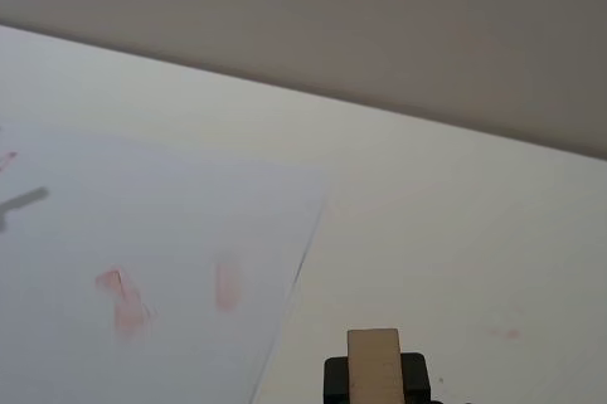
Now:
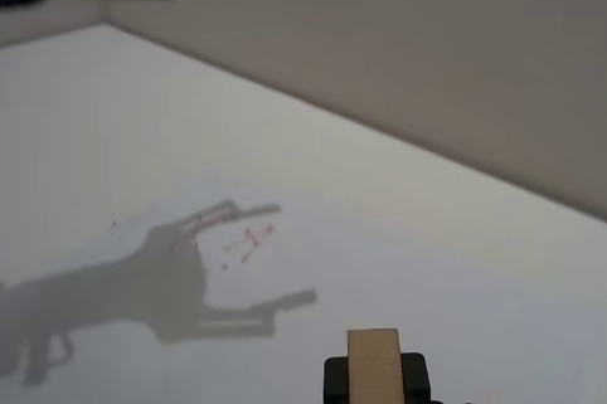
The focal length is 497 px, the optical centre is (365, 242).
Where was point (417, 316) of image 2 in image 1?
[147, 185]
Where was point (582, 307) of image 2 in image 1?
[287, 150]
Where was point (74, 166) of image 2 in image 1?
out of view
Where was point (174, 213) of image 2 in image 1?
out of view
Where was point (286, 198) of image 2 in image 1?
[4, 119]
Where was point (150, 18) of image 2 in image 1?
out of view
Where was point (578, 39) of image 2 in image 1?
out of view
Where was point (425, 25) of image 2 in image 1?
out of view
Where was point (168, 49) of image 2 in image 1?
out of view
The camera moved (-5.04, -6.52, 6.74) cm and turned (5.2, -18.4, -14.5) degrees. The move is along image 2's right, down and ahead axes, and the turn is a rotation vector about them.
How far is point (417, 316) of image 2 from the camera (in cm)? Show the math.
Match in image 1: (147, 185)
Lens distortion: small
Without the rotation = (147, 185) rotated by (-5.2, 18.4, 14.5) degrees = (332, 204)
Disparity in y = 204 - 316 = -112 px
Pixels from centre = 204 - 242 = -38 px
Depth = (focal length * move down - pixels from centre * move ahead) / disparity = (497 * (-6.52) - (-38) * 6.74) / (-112) = (-3240.44 - (-256.12)) / (-112) = -2984.32 / (-112) = 26.6 cm
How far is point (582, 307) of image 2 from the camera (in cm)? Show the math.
Match in image 1: (287, 150)
Lens distortion: small
Without the rotation = (287, 150) rotated by (-5.2, 18.4, 14.5) degrees = (466, 199)
Disparity in x = 466 - 582 = -116 px
Pixels from centre = 466 - 365 = 101 px
Depth = (focal length * move right - pixels from centre * move ahead) / disparity = (497 * (-5.04) - 101 * 6.74) / (-116) = (-2504.88 - 680.74) / (-116) = -3185.62 / (-116) = 27.5 cm
